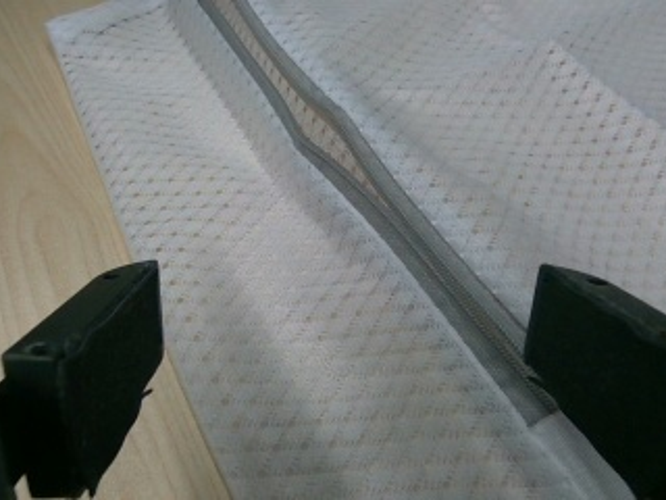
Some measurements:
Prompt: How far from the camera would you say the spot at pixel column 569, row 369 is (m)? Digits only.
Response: 0.084

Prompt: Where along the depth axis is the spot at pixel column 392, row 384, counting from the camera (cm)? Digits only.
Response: 13.1

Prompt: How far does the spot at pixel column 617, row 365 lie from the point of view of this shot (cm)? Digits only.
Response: 7.4

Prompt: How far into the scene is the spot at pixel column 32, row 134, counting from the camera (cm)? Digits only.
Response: 17.5

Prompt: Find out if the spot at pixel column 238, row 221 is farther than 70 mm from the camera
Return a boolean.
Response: True

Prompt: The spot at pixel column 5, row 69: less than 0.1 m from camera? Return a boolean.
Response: False

